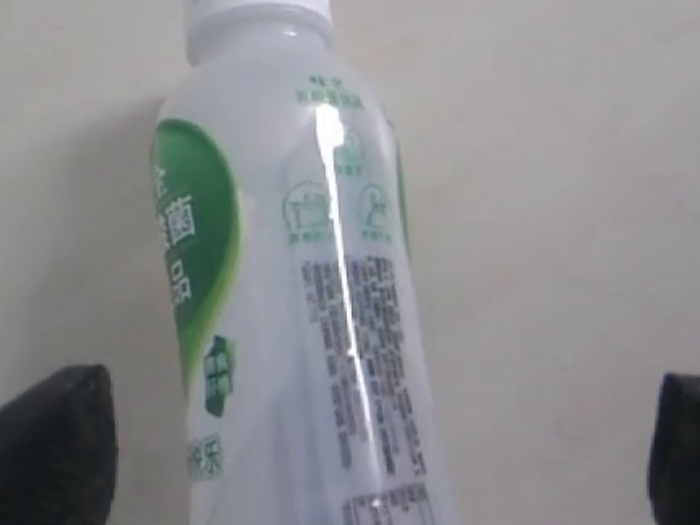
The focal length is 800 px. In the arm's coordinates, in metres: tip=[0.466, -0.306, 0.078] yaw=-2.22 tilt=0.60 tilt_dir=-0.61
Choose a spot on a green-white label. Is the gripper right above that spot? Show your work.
Green-white label: pixel (308, 320)
Going straight down, the gripper lands at: (398, 425)
Offset right in the image: about -0.019 m
Offset up in the image: about 0.022 m
Image right, in the arm's axes = (cos(yaw), sin(yaw)) = (cos(-2.22), sin(-2.22)) = (-0.605, -0.797)
Image up, in the arm's axes = (-sin(yaw), cos(yaw)) = (0.797, -0.605)
Move = offset right * image right + offset up * image up = -0.019 * (-0.605, -0.797) + 0.022 * (0.797, -0.605) = (0.029, 0.002) m
New position = tip + move = (0.466, -0.306) + (0.029, 0.002) = (0.495, -0.304) m
Length of the move = sqrt(0.029^2 + 0.002^2) = 0.029 m
Lined up (within 0.02 m)? 0.029 >= 0.02, so no
